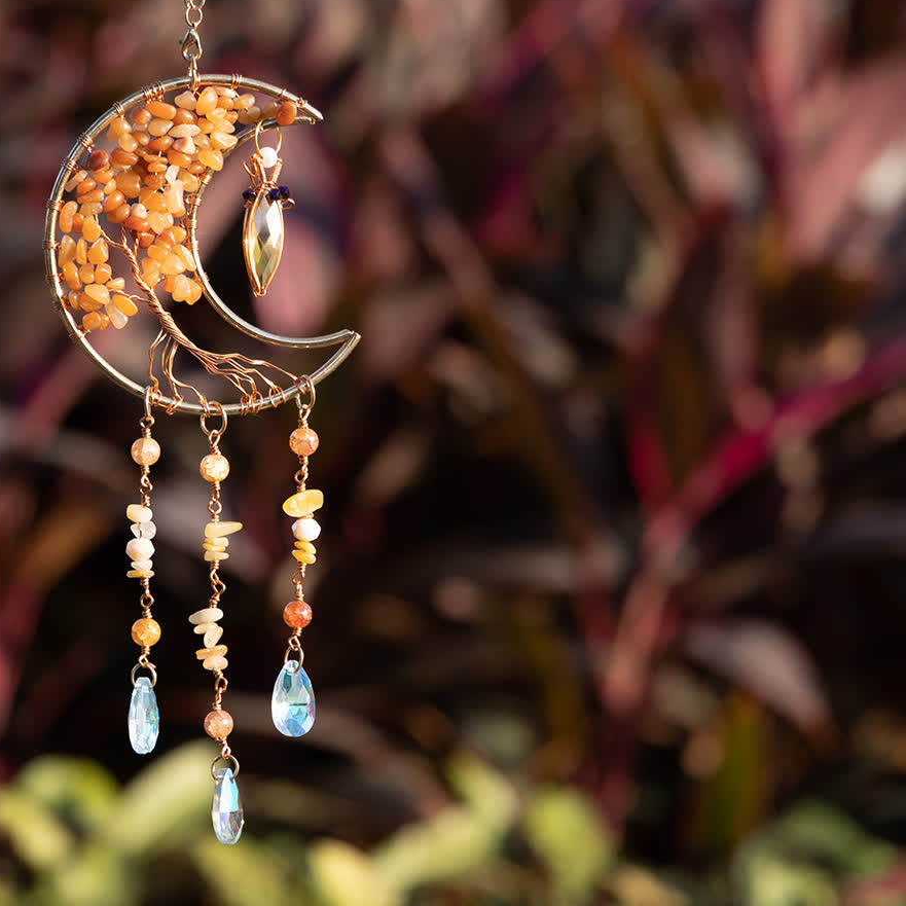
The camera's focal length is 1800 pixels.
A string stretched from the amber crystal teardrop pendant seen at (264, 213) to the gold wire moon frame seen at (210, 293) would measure 2.4 cm.
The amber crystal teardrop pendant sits 42.8 cm from the camera.
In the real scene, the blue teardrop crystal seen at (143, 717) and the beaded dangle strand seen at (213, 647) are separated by 2.3 cm, point to point.
